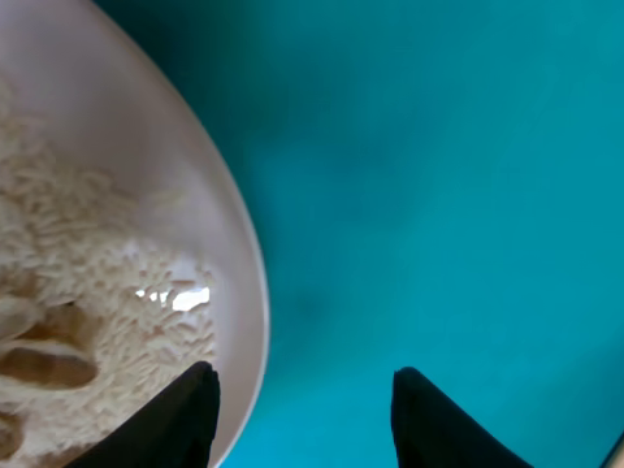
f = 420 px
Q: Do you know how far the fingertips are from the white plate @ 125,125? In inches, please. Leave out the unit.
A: 3
